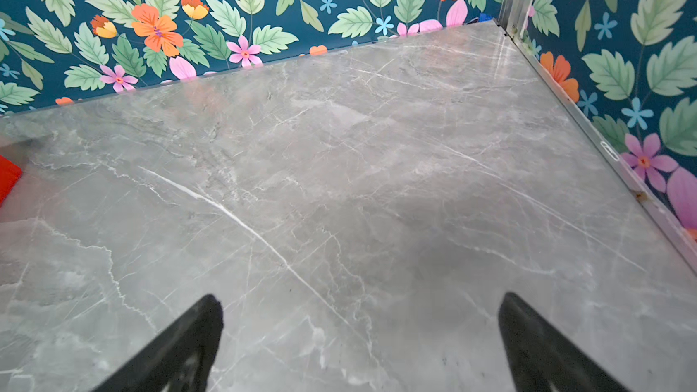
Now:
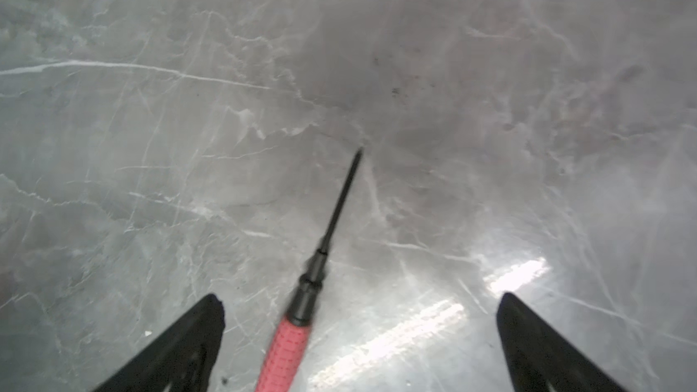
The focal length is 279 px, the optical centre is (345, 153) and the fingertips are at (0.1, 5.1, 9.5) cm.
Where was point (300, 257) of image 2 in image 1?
out of view
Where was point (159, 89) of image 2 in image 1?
[265, 266]
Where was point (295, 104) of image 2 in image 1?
[363, 353]
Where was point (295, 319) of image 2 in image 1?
out of view
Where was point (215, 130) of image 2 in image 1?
[287, 330]
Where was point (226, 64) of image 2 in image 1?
[324, 280]
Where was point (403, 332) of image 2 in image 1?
out of view
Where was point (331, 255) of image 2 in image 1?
out of view
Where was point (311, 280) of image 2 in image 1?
out of view
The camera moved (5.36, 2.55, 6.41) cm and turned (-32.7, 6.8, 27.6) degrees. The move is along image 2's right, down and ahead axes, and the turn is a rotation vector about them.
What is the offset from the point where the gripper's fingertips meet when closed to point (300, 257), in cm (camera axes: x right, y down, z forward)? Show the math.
Match in image 1: out of view, so can't triangulate
Estimated depth: about 18.6 cm
Right of the camera: about -3.1 cm
Down from the camera: about 6.5 cm
From the fingertips = (right, down, depth) - fingertips = (-3.1, 6.5, 18.6) - (0.1, 5.1, 9.5) = (-3.2, 1.4, 9.1) cm
Between the fingers? no
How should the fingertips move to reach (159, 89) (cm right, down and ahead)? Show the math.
Match in image 1: (265, 266)
Lens distortion: small
With the camera's turn undone = (265, 266) rotated by (32.7, -6.8, -27.6) degrees = (259, 138)
Parallax in x = 259 - 159 = 100 px
Pixels from centre = 259 - 345 = -86 px
Depth = (focal length * move right - pixels from centre * move ahead) / parallax = (279 * 5.36 - (-86) * 6.41) / 100 = (1495.44 - (-551.26)) / 100 = 2046.7 / 100 = 20.5 cm
Right of the camera: about -13.8 cm
Down from the camera: about -4.3 cm
From the fingertips = (right, down, depth) - fingertips = (-13.8, -4.3, 20.5) - (0.1, 5.1, 9.5) = (-13.9, -9.4, 11.0) cm
Between the fingers? no
